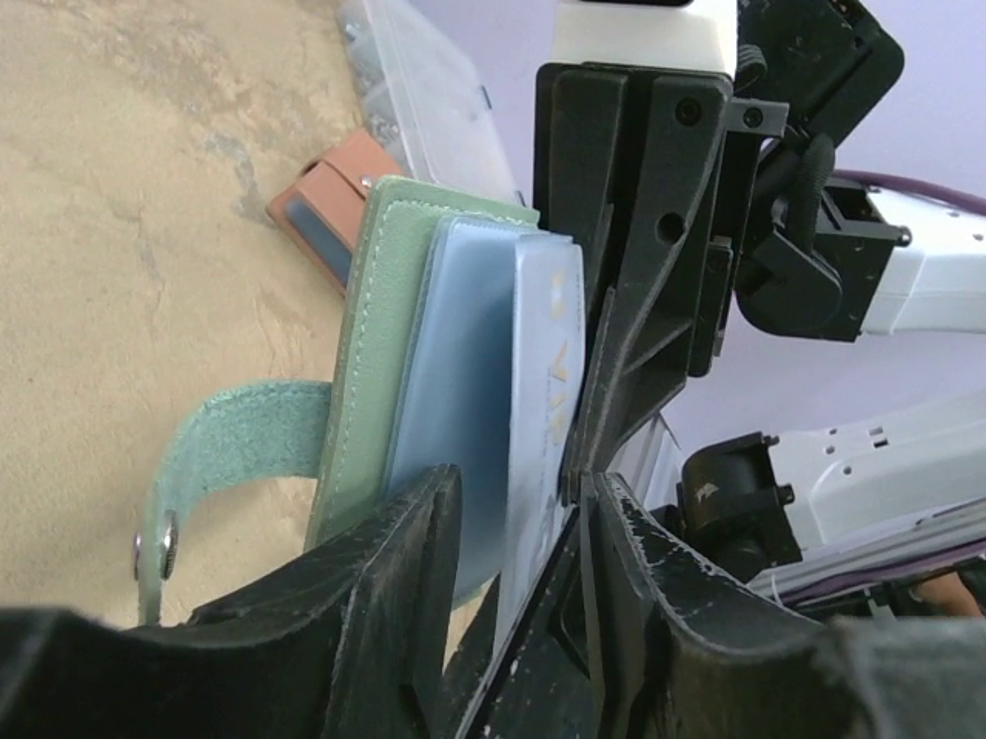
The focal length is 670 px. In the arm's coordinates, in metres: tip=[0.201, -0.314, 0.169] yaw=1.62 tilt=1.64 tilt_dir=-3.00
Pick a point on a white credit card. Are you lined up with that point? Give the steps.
White credit card: pixel (550, 276)
Spot straight below the gripper: (479, 501)
Error right in the picture ≈ -0.022 m (measured parallel to the ground, though from here the point appears right of the landing spot)
Error up in the picture ≈ 0.032 m
Picture right, in the arm's axes = (cos(yaw), sin(yaw)) = (cos(1.62), sin(1.62)) = (-0.049, 0.999)
Picture up, in the arm's axes = (-sin(yaw), cos(yaw)) = (-0.999, -0.049)
Move = error right × picture right + error up × picture up = -0.022 × (-0.049, 0.999) + 0.032 × (-0.999, -0.049) = (-0.031, -0.024) m
Target = tip + move = (0.201, -0.314) + (-0.031, -0.024) = (0.170, -0.338) m
Length of the move = √((-0.031)² + (-0.024)²) = 0.039 m
Lined up (within 0.02 m)? 0.039 ≥ 0.02, so no
